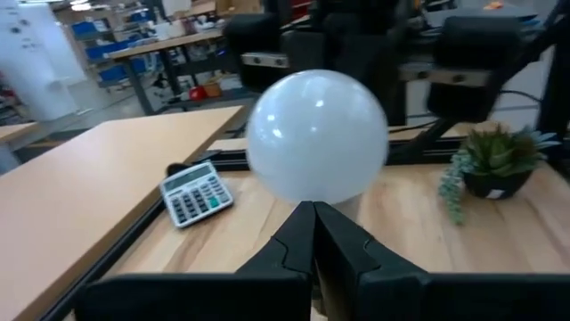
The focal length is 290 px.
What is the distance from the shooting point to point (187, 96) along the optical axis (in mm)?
3144

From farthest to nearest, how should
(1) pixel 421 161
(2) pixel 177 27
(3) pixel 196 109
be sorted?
(3) pixel 196 109 → (2) pixel 177 27 → (1) pixel 421 161

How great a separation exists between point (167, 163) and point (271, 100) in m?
0.764

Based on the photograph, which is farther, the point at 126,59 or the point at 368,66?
the point at 126,59

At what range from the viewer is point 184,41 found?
2402 mm

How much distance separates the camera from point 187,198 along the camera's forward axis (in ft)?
1.963

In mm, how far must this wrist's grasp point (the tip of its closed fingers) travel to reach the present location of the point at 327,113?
43

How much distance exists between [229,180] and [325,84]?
572 mm

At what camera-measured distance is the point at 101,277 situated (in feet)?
1.565

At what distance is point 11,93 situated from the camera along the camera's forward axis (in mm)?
4282

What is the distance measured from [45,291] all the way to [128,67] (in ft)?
9.197

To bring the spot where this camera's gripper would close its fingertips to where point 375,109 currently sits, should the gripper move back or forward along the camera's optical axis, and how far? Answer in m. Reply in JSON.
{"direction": "forward", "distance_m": 0.020}

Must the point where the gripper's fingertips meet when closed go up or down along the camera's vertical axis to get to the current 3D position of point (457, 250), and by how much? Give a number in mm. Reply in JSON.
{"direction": "down", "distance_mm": 99}

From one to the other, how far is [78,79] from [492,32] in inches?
241.69

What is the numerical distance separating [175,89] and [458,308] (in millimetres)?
3672

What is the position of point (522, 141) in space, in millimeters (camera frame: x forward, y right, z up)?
(398, 328, 30)

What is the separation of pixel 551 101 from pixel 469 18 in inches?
17.59

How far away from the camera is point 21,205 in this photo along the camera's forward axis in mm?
772

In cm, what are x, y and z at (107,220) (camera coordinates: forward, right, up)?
(61.6, -38.8, -12.5)

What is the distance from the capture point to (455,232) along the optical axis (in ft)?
1.362

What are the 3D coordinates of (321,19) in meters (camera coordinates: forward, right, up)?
(0.194, 0.023, 0.097)

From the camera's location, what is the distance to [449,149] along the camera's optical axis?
0.573m

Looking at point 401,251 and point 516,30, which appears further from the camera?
point 401,251

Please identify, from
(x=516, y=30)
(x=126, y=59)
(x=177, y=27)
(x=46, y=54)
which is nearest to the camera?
(x=516, y=30)

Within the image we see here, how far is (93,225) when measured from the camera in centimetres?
61.2

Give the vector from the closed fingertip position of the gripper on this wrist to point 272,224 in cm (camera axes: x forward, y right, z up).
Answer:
(40.0, -3.7, -8.9)

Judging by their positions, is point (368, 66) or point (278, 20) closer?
point (368, 66)
